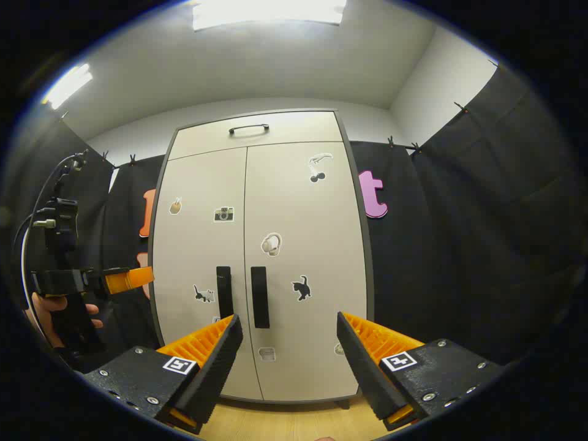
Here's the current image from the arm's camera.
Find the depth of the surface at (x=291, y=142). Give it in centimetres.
Around 48.4 cm.
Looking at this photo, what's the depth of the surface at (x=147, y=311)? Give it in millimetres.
Looks like 637 mm.
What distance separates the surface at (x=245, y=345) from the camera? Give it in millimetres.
Its depth is about 345 mm.
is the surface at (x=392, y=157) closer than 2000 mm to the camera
Yes.
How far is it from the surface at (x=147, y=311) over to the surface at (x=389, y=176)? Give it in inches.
Around 58.1 in, point to point.
